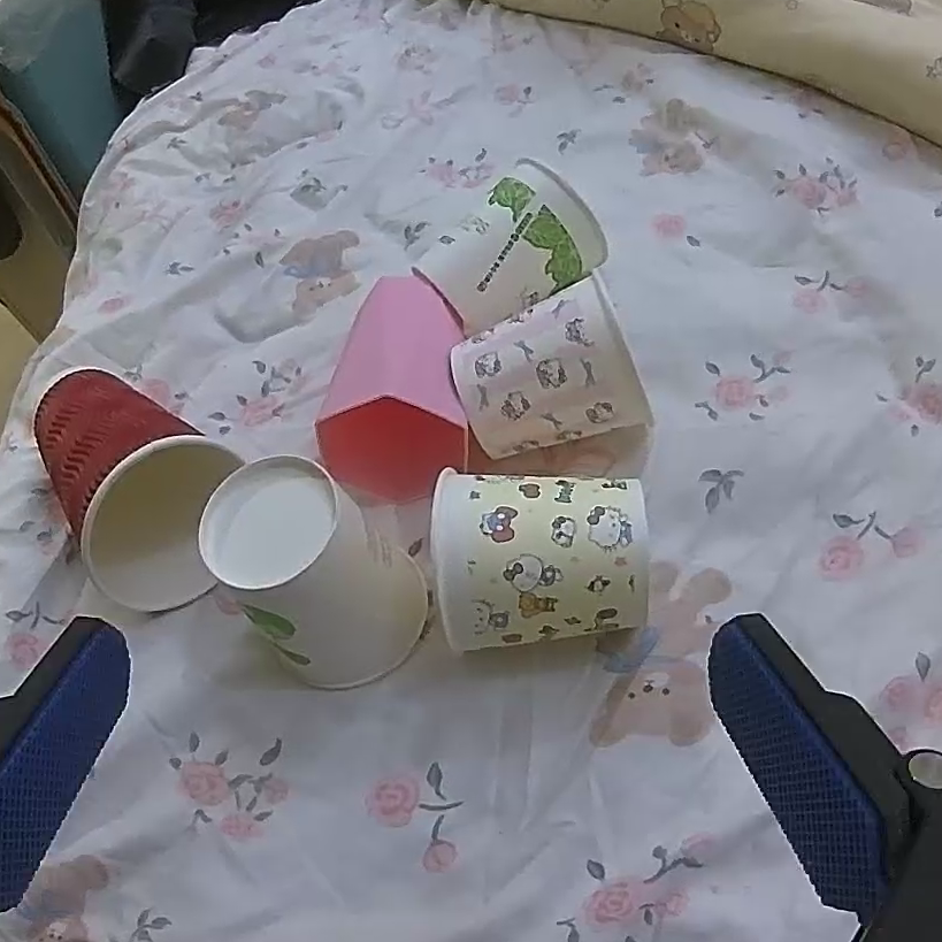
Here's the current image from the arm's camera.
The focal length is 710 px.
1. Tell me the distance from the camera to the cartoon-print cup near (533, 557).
22.3 centimetres
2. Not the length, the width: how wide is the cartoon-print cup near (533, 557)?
6.9 centimetres
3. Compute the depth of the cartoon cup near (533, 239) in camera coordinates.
32.7 centimetres
